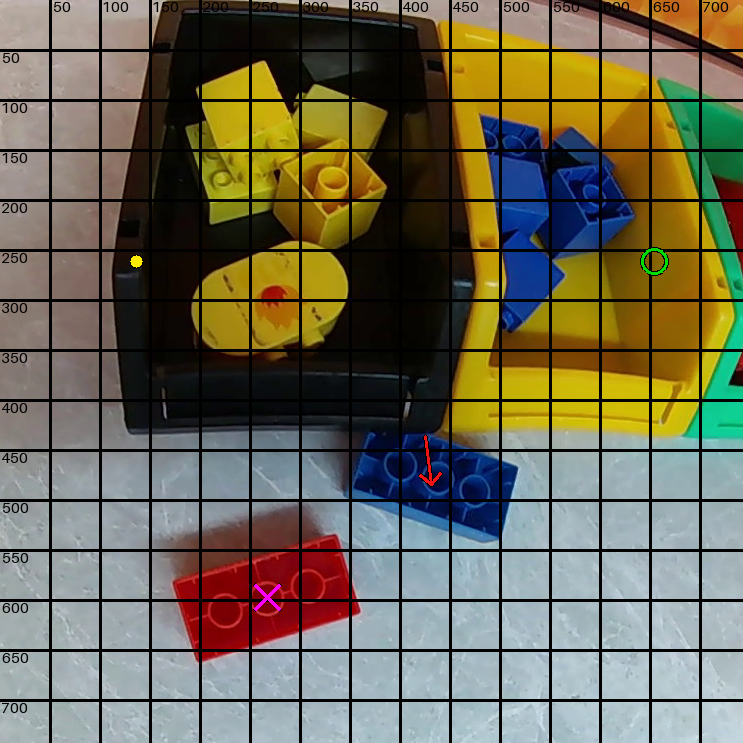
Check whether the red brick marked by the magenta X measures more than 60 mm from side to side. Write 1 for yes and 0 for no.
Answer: 0
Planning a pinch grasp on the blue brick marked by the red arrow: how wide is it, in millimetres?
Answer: 34
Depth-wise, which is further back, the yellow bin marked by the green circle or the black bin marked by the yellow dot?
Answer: yellow bin
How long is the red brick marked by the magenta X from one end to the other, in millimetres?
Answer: 65
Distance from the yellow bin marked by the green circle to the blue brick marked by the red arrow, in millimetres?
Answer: 154
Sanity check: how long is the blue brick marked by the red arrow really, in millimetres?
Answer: 65
